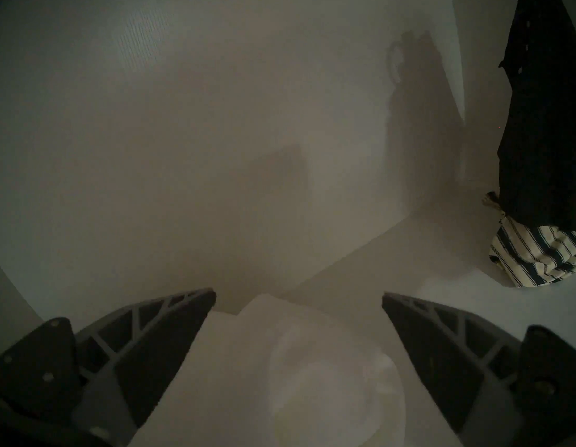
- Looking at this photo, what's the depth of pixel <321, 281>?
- 514 millimeters
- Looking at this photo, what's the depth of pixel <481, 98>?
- 525 millimeters
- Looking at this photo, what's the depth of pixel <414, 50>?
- 454 millimeters
